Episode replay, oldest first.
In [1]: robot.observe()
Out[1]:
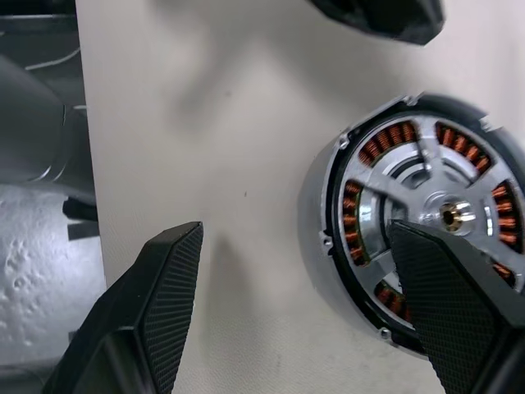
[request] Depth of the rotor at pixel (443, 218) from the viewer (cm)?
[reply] 11.1cm
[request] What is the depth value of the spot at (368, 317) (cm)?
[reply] 10.4cm
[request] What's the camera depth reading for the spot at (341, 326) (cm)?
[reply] 12.2cm
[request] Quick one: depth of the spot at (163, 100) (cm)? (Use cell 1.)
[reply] 13.3cm
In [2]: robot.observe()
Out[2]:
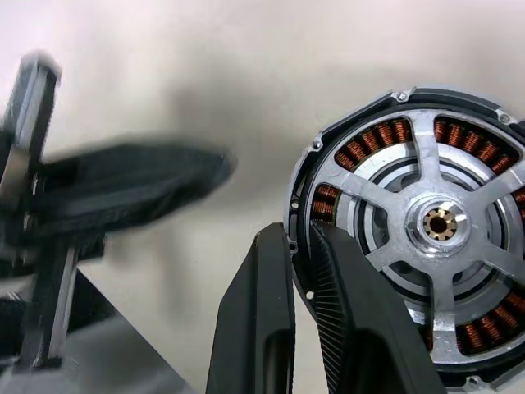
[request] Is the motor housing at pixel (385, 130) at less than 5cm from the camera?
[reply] no
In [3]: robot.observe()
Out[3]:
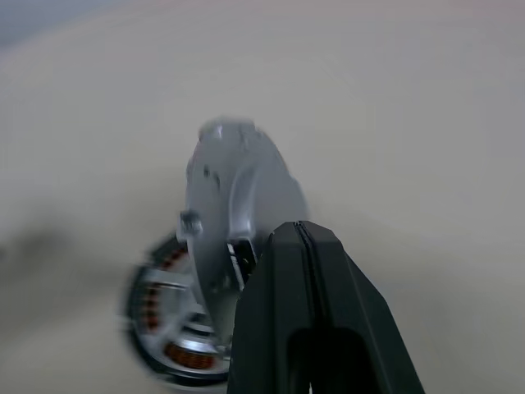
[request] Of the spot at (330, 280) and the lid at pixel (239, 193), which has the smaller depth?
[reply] the spot at (330, 280)
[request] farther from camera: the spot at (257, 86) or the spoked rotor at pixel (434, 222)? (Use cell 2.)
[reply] the spot at (257, 86)
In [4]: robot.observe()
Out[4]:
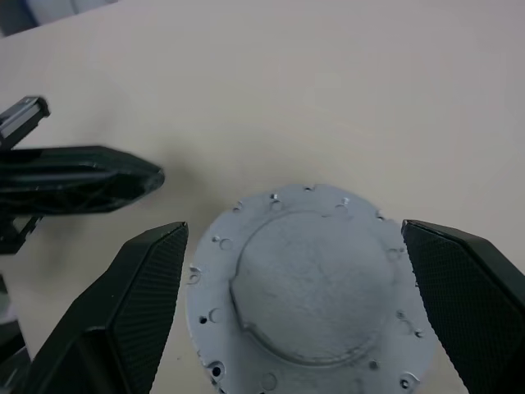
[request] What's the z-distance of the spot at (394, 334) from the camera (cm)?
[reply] 9.6cm
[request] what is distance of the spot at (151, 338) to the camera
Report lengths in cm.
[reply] 6.9cm
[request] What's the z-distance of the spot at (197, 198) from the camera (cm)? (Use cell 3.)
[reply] 8.5cm
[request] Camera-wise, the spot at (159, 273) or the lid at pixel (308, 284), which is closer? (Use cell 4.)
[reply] the spot at (159, 273)
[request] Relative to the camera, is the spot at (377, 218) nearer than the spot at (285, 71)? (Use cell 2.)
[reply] yes
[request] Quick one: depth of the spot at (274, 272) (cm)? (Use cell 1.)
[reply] 12.3cm
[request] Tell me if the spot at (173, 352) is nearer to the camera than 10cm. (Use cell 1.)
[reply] yes
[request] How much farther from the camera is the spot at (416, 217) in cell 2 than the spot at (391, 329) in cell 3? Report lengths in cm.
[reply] 3.1cm
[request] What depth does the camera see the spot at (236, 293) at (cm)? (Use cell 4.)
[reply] 11.0cm
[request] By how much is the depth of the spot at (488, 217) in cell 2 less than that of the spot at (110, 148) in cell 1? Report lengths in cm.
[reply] 3.3cm
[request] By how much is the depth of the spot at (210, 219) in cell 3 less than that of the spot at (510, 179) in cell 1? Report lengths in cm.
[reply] 3.0cm
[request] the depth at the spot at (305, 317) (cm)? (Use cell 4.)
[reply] 10.1cm
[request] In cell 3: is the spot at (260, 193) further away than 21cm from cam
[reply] no
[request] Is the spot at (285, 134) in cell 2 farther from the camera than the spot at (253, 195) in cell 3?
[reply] yes
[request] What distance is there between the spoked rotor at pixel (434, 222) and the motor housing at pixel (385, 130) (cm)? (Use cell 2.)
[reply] 3.0cm
